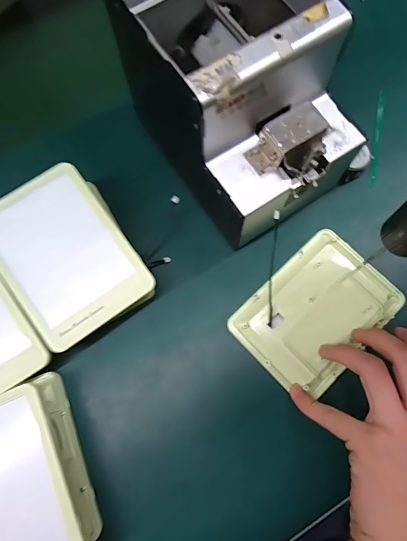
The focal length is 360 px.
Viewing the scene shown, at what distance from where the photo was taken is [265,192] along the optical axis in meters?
0.28

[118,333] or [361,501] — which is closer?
[361,501]

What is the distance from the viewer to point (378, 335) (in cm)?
27.7

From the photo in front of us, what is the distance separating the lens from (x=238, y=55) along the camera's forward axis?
22.9 centimetres

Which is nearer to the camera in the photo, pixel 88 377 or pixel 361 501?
pixel 361 501

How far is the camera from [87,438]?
1.011 feet

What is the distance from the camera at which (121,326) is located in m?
0.33

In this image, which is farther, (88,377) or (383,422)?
(88,377)

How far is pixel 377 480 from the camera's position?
220mm

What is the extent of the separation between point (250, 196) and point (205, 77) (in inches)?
3.50

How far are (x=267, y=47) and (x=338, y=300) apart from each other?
0.20m

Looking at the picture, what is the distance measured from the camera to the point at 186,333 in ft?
1.08

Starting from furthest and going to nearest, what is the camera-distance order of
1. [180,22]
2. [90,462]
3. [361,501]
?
1. [90,462]
2. [180,22]
3. [361,501]

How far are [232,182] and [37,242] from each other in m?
0.18

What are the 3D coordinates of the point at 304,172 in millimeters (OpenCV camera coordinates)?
(81, -79, 287)

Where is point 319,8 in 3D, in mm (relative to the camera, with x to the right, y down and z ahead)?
(76, -173, 236)

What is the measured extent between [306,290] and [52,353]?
0.723 feet

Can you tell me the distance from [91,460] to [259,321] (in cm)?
18.2

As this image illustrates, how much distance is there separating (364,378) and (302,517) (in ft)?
0.41

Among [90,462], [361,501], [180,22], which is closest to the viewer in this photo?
[361,501]

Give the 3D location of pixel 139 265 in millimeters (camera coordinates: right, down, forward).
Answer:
(-54, -5, 308)

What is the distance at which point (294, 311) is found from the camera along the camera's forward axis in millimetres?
311

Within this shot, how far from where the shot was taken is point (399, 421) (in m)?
0.24
